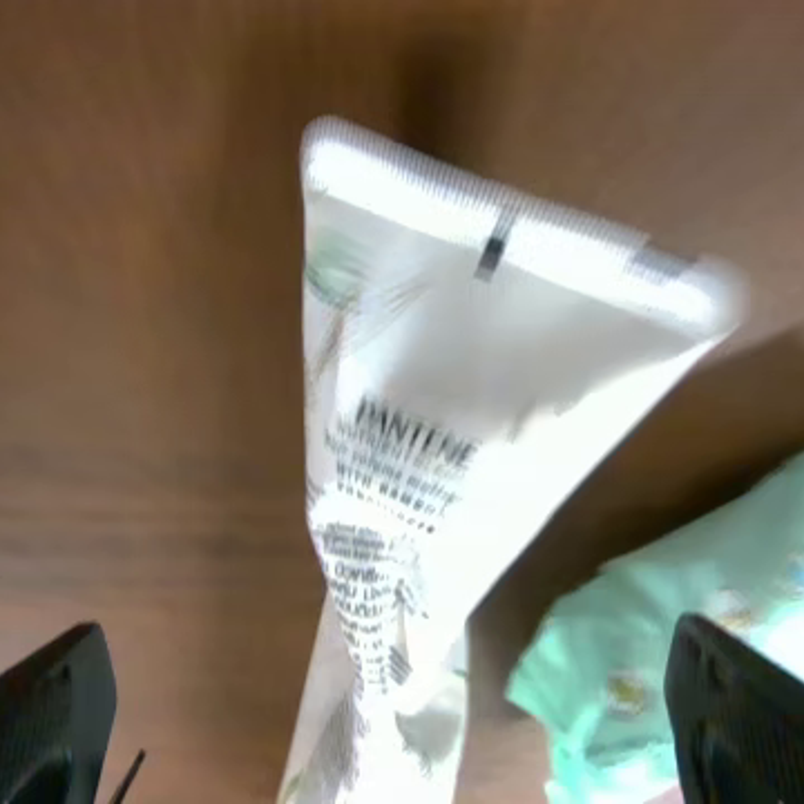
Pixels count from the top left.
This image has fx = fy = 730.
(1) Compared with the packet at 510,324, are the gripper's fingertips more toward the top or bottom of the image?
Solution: bottom
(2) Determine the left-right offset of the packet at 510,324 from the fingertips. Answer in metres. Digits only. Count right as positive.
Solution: 0.021
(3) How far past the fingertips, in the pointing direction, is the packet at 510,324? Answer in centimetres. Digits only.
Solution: 4.9
